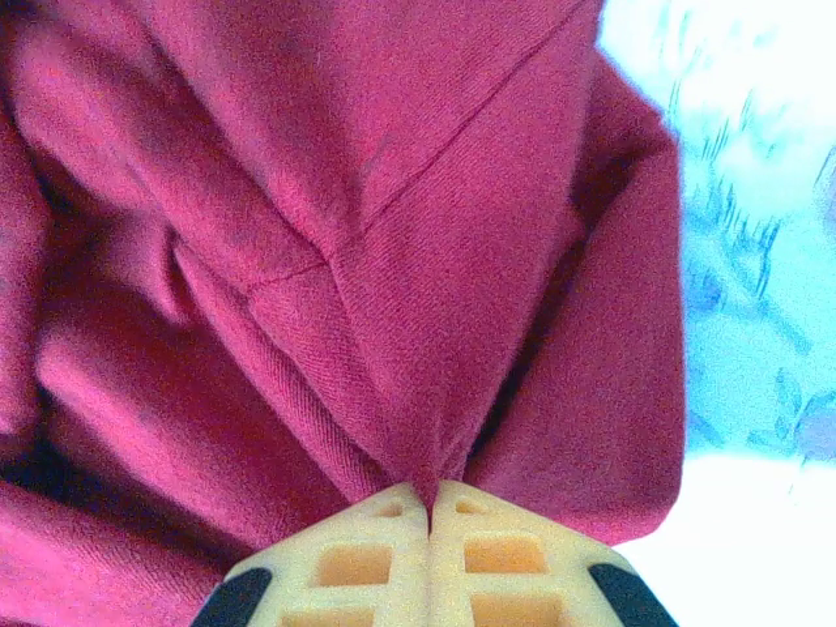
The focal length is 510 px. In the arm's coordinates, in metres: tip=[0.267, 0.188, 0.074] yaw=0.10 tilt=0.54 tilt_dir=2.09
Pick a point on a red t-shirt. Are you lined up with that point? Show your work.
Red t-shirt: at (335, 251)
Spot straight below the gripper: (456, 466)
Error right in the image ≈ -0.024 m
Error up in the image ≈ 0.051 m
Image right, in the arm's axes = (cos(yaw), sin(yaw)) = (cos(0.10), sin(0.10)) = (0.995, 0.100)
Image up, in the arm's axes = (-sin(yaw), cos(yaw)) = (-0.100, 0.995)
Move = error right × image right + error up × image up = -0.024 × (0.995, 0.100) + 0.051 × (-0.100, 0.995) = (-0.029, 0.048) m
Target = tip + move = (0.267, 0.188) + (-0.029, 0.048) = (0.238, 0.236) m
Length of the move = √((-0.029)² + 0.048²) = 0.056 m
Lined up (within 0.02 m)? 0.056 ≥ 0.02, so no
